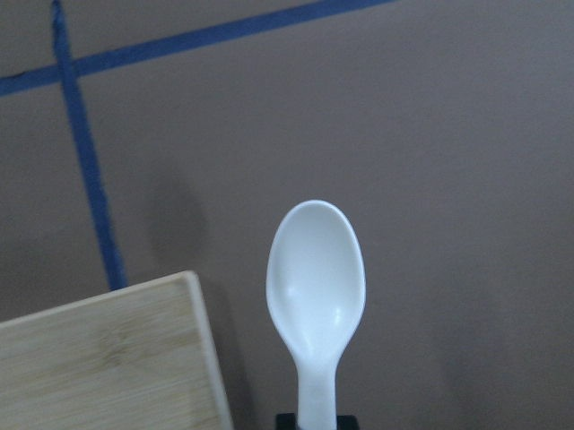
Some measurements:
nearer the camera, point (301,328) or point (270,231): Point (301,328)
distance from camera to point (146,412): 20.3 centimeters
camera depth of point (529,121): 25.4 centimeters
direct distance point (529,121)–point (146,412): 27.0 centimeters
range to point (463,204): 24.6 centimeters
